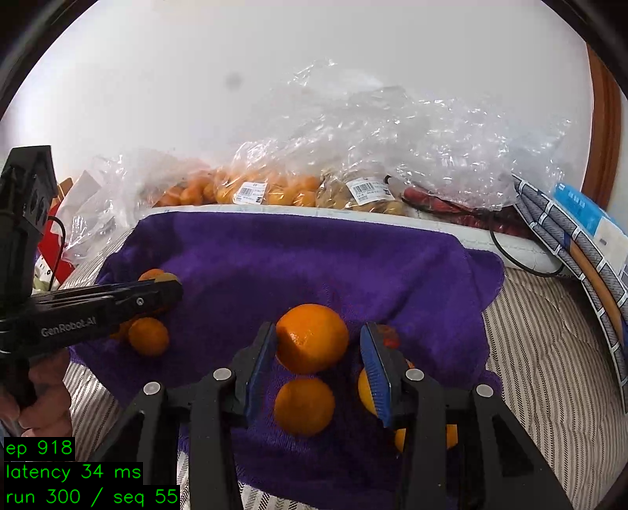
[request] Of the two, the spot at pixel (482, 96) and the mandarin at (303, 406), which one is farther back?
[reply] The spot at pixel (482, 96) is more distant.
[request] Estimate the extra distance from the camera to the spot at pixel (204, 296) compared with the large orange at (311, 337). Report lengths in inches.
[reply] About 3.2 inches further away.
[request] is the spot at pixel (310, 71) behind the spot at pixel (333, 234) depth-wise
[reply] yes
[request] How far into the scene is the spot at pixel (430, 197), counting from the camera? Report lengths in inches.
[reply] 11.2 inches.
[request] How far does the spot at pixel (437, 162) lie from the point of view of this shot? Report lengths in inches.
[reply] Approximately 10.3 inches.
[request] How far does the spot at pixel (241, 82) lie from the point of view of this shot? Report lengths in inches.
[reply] Its depth is about 11.8 inches.
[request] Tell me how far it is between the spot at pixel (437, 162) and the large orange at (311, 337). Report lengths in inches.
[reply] Roughly 10.6 inches in a straight line.
